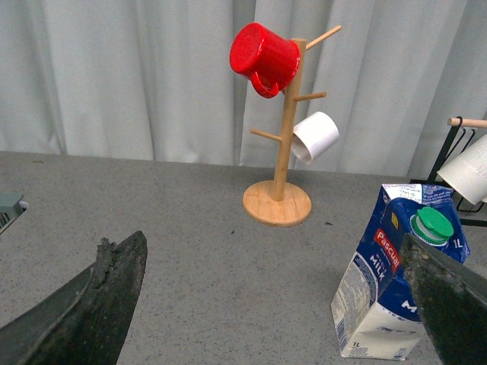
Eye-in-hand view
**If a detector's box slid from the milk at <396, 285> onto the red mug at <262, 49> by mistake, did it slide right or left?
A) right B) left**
B) left

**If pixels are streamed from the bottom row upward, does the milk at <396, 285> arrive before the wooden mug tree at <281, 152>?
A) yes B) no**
A) yes

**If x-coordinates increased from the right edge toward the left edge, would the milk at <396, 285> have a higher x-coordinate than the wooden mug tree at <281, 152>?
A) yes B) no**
B) no

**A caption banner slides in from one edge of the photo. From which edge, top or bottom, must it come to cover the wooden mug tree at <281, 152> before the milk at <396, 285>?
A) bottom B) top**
B) top

